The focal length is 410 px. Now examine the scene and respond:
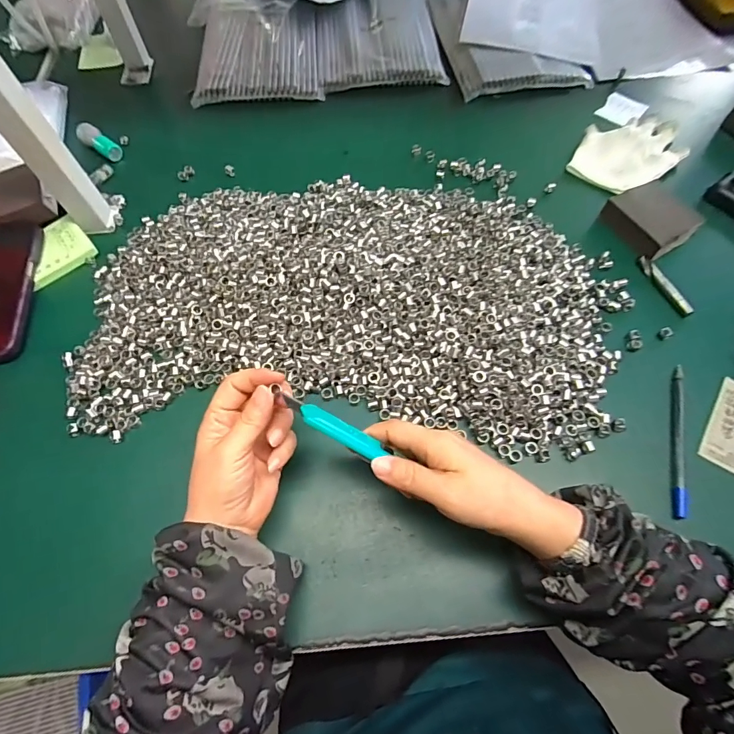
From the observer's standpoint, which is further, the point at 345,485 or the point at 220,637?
the point at 345,485

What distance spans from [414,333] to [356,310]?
0.06 m

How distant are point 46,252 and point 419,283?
0.41 metres

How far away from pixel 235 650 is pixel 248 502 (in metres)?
0.09

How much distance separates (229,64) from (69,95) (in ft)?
0.78

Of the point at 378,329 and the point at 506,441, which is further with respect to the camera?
the point at 378,329

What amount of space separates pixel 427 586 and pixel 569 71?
69.9cm

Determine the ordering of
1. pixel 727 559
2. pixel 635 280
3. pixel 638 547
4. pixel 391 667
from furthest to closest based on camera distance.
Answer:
pixel 635 280 → pixel 391 667 → pixel 727 559 → pixel 638 547

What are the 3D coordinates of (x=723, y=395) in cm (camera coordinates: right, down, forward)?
(32.8, 2.7, 38.2)

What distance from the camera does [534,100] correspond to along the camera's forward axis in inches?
23.99

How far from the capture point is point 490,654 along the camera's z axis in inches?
16.87

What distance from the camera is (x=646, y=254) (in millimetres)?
449

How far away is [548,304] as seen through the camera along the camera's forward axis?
420 millimetres

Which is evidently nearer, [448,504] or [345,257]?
[448,504]

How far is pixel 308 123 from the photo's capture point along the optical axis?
0.60 m

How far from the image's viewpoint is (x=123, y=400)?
1.256 ft

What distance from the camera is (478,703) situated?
12.38 inches

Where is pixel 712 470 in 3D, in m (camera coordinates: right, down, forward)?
(0.300, 0.090, 0.360)

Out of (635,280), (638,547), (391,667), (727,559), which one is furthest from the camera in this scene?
(635,280)

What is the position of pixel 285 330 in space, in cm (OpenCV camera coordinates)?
(-7.8, -3.4, 39.9)

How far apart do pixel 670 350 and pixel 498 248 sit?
19.4cm

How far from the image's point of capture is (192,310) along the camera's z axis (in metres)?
0.42

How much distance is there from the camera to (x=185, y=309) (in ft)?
1.38
